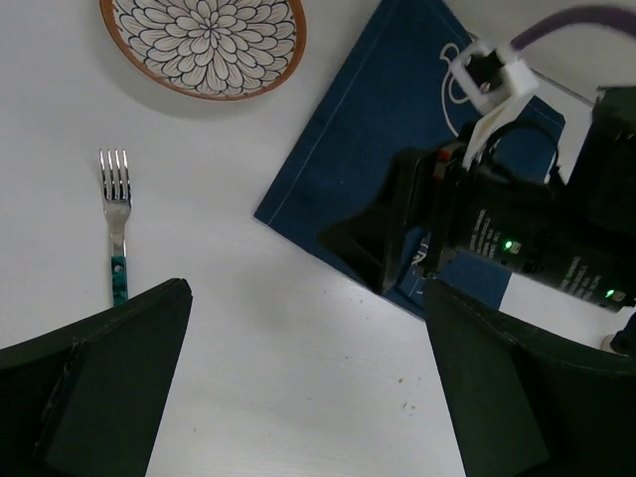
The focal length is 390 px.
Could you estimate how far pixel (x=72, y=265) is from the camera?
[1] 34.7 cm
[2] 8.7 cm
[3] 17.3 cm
1

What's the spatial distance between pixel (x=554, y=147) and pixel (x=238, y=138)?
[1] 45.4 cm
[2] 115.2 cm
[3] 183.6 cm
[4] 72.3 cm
1

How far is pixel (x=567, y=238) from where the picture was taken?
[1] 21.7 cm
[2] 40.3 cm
1

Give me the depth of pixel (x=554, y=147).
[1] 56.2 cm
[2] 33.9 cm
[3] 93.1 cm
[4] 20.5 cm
1

